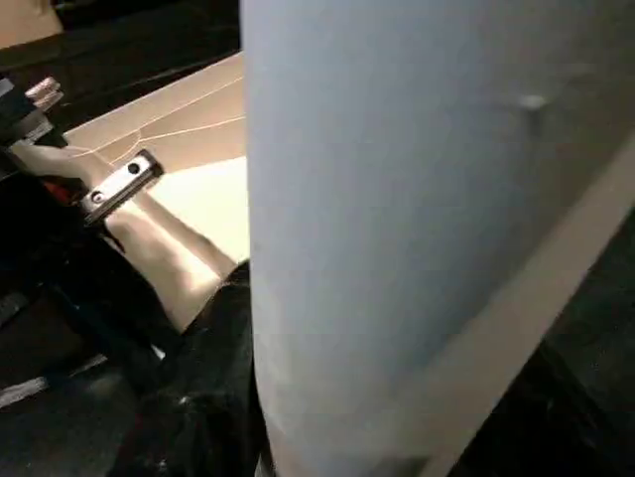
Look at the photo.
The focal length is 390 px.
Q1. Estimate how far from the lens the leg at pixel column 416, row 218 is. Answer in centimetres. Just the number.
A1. 4.6

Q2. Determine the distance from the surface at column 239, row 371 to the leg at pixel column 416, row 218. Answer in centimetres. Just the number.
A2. 4.1

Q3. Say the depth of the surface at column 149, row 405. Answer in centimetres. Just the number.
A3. 6.2

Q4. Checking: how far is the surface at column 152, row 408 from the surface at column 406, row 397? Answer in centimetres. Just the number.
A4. 4.0

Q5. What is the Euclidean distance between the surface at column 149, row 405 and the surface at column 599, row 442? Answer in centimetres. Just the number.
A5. 7.0

